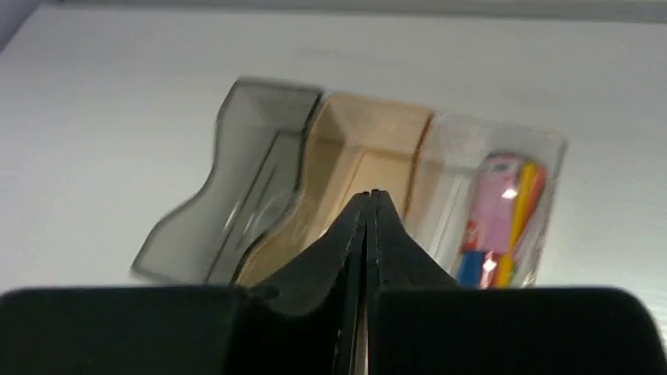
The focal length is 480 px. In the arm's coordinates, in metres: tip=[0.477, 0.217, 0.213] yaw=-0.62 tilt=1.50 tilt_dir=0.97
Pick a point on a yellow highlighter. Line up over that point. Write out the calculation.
Yellow highlighter: pixel (528, 170)
Going straight down, the gripper lands at: (461, 339)
Gap right in the image ~ 0.056 m
Gap up in the image ~ 0.083 m
Image right, in the arm's axes = (cos(yaw), sin(yaw)) = (cos(-0.62), sin(-0.62)) = (0.814, -0.581)
Image up, in the arm's axes = (-sin(yaw), cos(yaw)) = (0.581, 0.814)
Move = gap right * image right + gap up * image up = 0.056 * (0.814, -0.581) + 0.083 * (0.581, 0.814) = (0.094, 0.035) m
New position = tip + move = (0.477, 0.217) + (0.094, 0.035) = (0.571, 0.252) m
Length of the move = sqrt(0.094**2 + 0.035**2) = 0.100 m
Lined up to begin with (within 0.02 m)? 0.100 >= 0.02, so no
